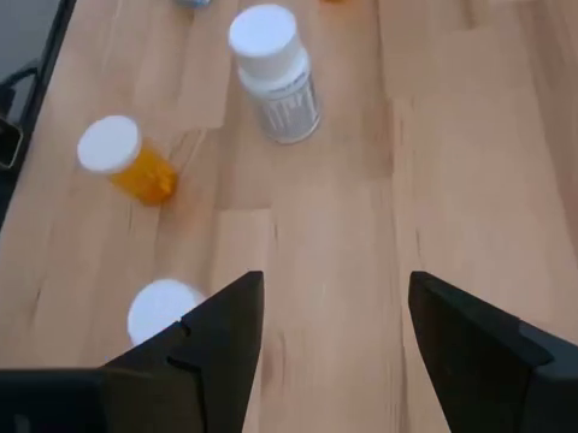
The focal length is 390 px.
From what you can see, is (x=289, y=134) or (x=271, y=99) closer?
(x=271, y=99)

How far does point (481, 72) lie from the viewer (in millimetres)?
309

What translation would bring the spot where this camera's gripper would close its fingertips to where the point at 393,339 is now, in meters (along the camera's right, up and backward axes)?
(0.052, -0.060, -0.141)

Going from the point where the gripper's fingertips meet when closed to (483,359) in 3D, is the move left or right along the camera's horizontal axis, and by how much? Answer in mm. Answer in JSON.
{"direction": "right", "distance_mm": 20}

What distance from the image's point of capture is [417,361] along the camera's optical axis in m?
0.242

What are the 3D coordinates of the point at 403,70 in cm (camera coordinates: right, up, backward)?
(9.6, 12.2, -32.5)

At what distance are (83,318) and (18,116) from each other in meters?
0.216

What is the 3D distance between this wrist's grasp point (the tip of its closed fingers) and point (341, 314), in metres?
0.162

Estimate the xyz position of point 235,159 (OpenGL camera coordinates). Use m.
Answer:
(-0.044, 0.047, -0.325)

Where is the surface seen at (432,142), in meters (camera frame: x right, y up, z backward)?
(0.110, 0.056, -0.295)

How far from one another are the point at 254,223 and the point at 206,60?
0.177 metres

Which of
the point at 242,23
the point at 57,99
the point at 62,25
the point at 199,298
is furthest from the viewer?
the point at 62,25

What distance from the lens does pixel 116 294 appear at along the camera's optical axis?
302 millimetres

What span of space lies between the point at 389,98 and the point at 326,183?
0.297 ft

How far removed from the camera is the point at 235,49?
0.244 meters

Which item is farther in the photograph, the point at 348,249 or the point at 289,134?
the point at 289,134

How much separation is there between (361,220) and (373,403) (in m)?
0.121

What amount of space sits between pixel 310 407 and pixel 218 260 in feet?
0.393

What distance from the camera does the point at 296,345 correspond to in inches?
10.26

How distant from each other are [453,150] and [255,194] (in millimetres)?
153

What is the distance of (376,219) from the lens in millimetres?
282

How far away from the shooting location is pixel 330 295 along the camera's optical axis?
268 millimetres

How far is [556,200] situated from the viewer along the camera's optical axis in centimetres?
26.0

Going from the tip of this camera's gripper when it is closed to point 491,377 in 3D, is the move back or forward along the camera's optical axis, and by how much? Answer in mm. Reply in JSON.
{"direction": "back", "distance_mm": 42}

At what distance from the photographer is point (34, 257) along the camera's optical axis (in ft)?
1.084

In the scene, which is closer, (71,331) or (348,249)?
(348,249)

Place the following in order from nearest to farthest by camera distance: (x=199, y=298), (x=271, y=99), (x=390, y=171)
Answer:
(x=199, y=298), (x=271, y=99), (x=390, y=171)
